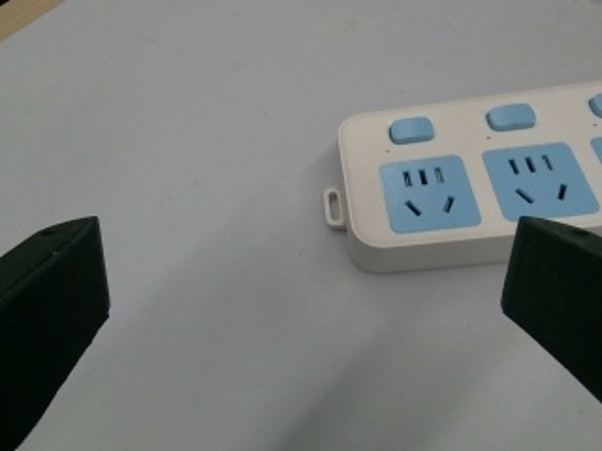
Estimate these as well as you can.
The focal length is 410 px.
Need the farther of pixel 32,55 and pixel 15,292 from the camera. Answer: pixel 32,55
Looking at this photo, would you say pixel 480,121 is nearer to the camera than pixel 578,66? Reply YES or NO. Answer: YES
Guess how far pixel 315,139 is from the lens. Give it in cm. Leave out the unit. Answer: 22.6
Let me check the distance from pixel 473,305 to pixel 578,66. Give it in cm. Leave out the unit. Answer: 15.3
